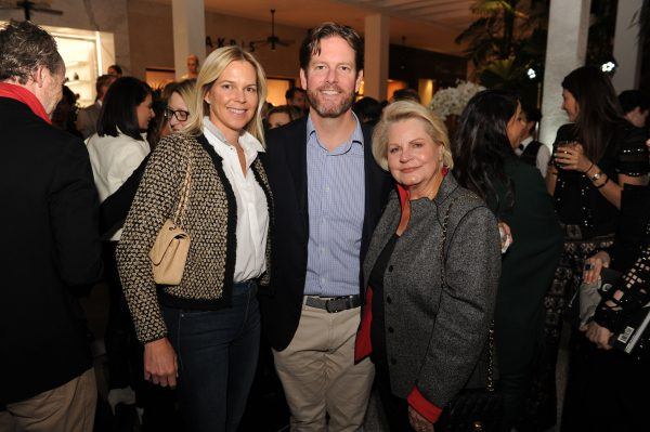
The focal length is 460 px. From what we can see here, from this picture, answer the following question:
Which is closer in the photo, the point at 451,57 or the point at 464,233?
the point at 464,233

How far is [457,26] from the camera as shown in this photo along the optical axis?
45.6 ft

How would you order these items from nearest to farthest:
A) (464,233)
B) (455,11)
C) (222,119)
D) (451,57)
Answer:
(464,233), (222,119), (455,11), (451,57)

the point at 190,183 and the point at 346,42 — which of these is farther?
the point at 346,42

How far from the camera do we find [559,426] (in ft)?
8.96

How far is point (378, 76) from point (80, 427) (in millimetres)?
11020

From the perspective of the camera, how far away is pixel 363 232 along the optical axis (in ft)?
6.58

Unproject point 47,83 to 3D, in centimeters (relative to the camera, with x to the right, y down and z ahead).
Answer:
(-96, -46, 161)

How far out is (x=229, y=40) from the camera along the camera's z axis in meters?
12.4

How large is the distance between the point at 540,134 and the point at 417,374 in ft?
13.7

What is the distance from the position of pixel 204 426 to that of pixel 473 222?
4.21ft

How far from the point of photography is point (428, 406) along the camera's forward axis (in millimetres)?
1618

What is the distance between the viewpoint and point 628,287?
5.83 feet

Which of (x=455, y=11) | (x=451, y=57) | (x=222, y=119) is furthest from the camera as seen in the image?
(x=451, y=57)

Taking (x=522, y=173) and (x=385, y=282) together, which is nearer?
(x=385, y=282)

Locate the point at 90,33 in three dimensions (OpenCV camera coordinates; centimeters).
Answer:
(-477, -372, 945)

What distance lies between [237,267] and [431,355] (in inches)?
30.9

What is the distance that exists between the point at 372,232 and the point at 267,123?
8.26ft

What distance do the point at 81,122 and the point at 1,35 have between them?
4.45m

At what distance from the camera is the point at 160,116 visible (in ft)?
11.0

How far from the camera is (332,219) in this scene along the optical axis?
2.00m

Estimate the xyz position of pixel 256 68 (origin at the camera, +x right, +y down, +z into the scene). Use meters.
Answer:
(-0.28, -0.60, 1.90)

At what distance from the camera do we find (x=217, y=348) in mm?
1787
